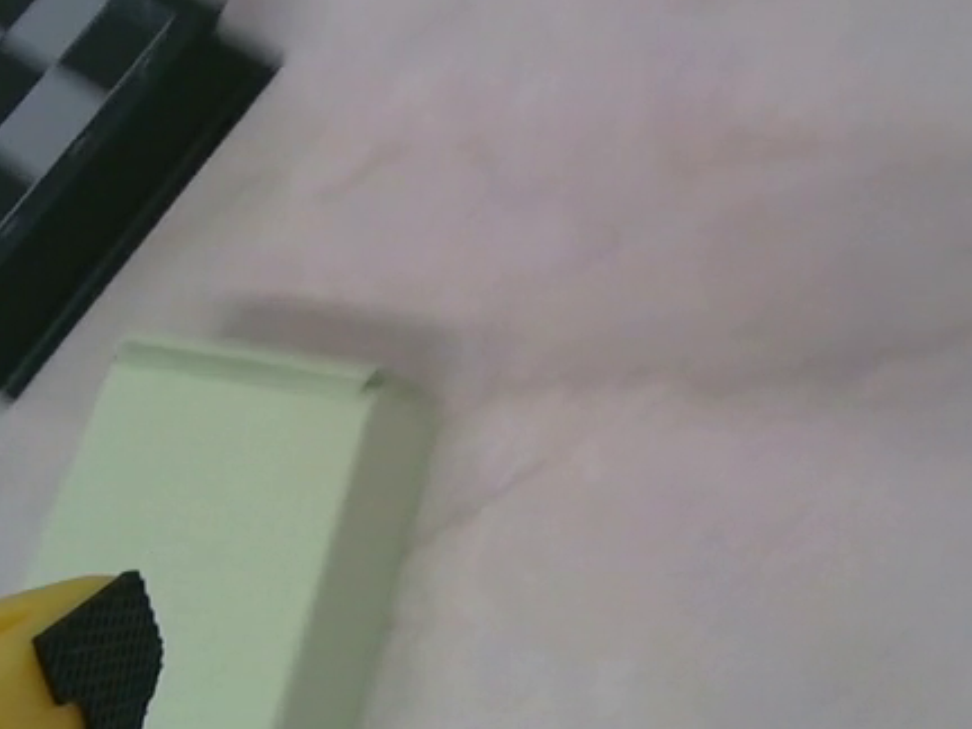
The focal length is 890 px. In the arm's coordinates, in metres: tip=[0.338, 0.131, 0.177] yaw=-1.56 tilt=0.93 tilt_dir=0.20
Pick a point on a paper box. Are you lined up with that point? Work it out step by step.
Paper box: at (237, 554)
Spot straight below the gripper: (738, 673)
Gap right in the image ≈ -0.137 m
Gap up in the image ≈ 0.032 m
Image right, in the arm's axes = (cos(yaw), sin(yaw)) = (cos(-1.56), sin(-1.56)) = (0.011, -1.000)
Image up, in the arm's axes = (-sin(yaw), cos(yaw)) = (1.000, 0.011)
Move = gap right · image right + gap up · image up = -0.137 · (0.011, -1.000) + 0.032 · (1.000, 0.011) = (0.030, 0.137) m
Target = tip + move = (0.338, 0.131) + (0.030, 0.137) = (0.368, 0.268) m
Length of the move = √(0.030² + 0.137²) = 0.140 m
Lined up (within 0.02 m)? 0.140 ≥ 0.02, so no
